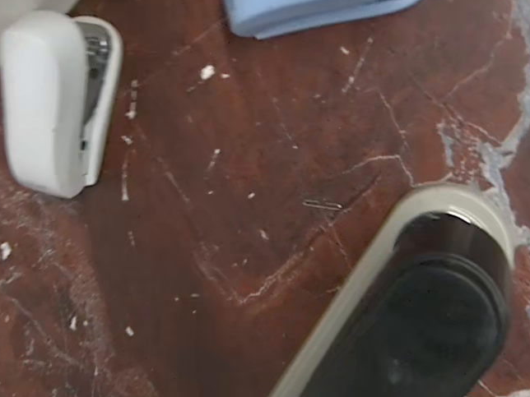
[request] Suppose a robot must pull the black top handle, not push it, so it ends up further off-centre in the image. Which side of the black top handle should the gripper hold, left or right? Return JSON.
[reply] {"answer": "right"}
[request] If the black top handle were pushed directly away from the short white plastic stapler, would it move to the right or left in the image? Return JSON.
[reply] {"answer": "right"}
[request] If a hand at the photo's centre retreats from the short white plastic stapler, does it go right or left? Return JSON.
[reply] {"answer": "right"}
